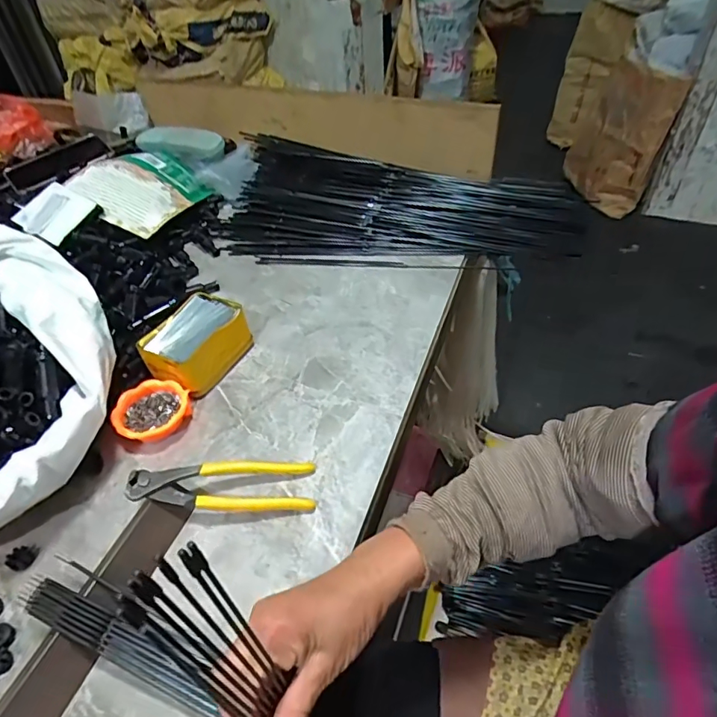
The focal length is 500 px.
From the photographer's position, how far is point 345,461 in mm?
498

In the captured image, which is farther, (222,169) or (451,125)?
(222,169)

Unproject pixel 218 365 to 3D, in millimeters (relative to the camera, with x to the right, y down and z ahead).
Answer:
(-161, 8, 572)

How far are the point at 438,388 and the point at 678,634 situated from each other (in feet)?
2.796

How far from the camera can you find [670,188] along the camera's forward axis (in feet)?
6.836

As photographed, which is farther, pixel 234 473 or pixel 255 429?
pixel 255 429

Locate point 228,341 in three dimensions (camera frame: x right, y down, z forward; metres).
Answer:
(-0.152, -0.020, 0.578)

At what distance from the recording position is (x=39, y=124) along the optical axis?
1032 mm

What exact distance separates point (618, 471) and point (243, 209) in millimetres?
707

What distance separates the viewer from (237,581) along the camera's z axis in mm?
421

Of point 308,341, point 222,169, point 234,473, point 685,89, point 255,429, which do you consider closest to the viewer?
point 234,473

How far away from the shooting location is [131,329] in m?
0.629

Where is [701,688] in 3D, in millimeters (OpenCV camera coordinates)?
(154, 148, 223)

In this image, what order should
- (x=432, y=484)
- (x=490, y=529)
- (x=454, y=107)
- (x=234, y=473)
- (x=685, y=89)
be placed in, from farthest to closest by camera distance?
1. (x=685, y=89)
2. (x=432, y=484)
3. (x=454, y=107)
4. (x=234, y=473)
5. (x=490, y=529)

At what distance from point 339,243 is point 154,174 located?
1.216 feet

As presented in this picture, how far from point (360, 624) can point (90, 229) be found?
67.9 centimetres

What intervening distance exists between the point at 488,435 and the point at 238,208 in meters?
0.908

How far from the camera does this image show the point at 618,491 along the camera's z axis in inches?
13.74

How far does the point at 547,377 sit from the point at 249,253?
1118mm

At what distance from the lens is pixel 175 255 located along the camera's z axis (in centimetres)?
79.6

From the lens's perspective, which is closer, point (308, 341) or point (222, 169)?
point (308, 341)

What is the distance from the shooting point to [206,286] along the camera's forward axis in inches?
28.78

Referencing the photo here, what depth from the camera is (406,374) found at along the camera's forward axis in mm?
576
